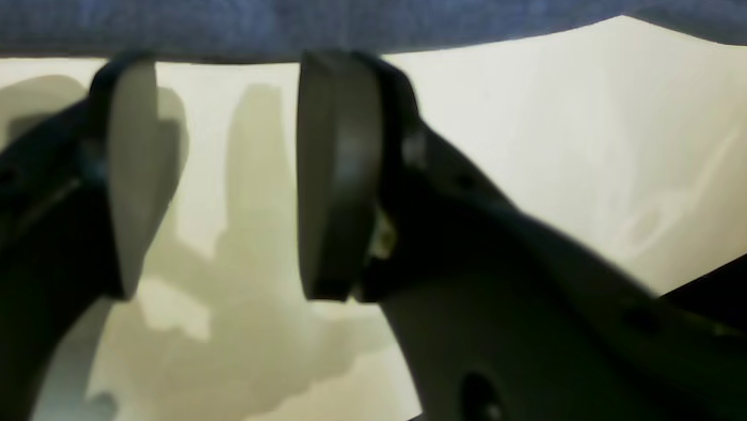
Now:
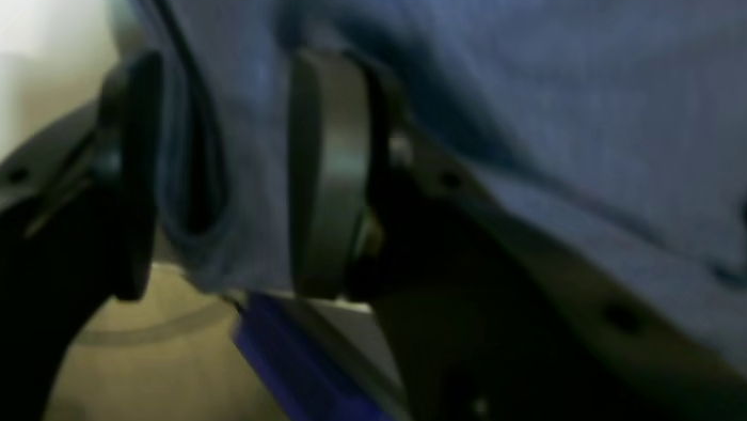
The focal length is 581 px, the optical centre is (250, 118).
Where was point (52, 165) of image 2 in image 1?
on the gripper
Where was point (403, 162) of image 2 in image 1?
on the gripper
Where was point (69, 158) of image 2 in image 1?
on the gripper
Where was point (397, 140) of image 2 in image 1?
on the gripper
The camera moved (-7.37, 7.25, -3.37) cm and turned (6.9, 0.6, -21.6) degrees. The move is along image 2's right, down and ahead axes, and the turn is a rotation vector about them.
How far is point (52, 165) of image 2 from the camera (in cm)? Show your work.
Same point in image 1: it moves with the camera, so can't triangulate
Depth ≈ 8.6 cm
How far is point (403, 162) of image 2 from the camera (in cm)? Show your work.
Same point in image 1: it moves with the camera, so can't triangulate
Depth ≈ 8.6 cm
